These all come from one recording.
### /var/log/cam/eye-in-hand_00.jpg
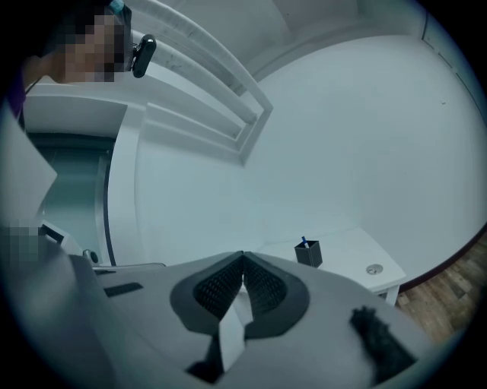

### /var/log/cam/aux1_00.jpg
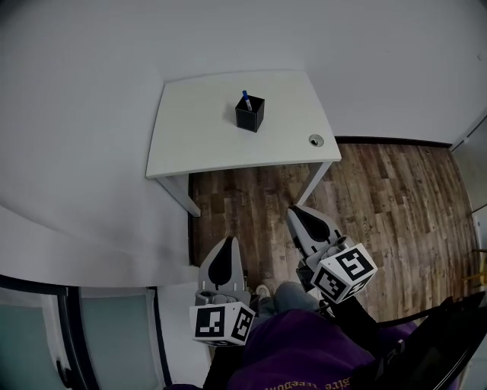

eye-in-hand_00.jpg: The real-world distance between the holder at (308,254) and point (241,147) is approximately 1162 millimeters.
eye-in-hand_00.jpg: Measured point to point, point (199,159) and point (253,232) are 739 millimeters apart.
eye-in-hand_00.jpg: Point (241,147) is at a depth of 1227 millimeters.
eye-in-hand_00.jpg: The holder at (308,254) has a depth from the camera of 459 millimeters.
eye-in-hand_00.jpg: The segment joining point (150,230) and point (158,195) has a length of 171 millimeters.
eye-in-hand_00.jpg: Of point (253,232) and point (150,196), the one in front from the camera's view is point (150,196).
